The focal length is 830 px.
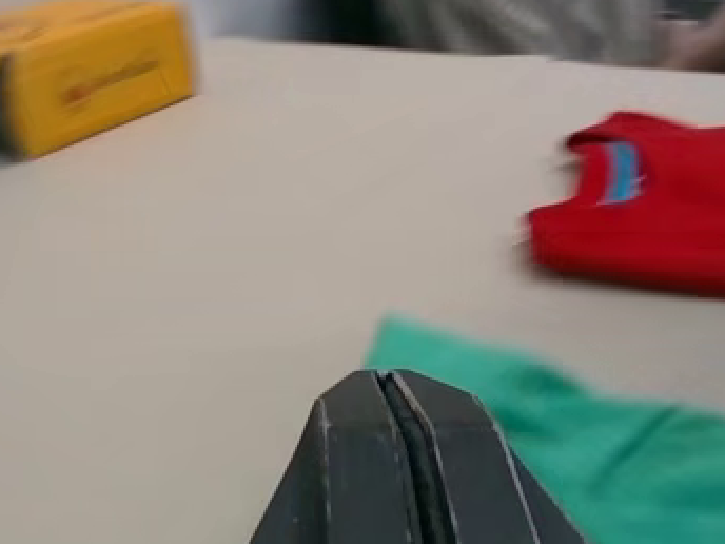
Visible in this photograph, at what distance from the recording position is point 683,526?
203 millimetres

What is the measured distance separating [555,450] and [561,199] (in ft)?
0.93

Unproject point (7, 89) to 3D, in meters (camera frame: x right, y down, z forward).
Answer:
(-0.250, -0.129, 0.572)

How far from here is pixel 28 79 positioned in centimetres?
58.0

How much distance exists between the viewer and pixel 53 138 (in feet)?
1.98

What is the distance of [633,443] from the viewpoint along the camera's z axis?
9.04 inches

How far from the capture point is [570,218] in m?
0.43

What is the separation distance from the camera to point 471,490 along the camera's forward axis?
6.9 cm

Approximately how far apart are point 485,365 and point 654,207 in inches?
8.32

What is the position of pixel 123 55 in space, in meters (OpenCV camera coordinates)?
(-0.186, -0.167, 0.641)

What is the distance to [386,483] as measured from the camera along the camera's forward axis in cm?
7.0

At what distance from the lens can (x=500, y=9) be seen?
1.01m

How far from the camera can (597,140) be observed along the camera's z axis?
1.694 feet

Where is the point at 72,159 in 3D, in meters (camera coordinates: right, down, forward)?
(-0.209, -0.082, 0.590)
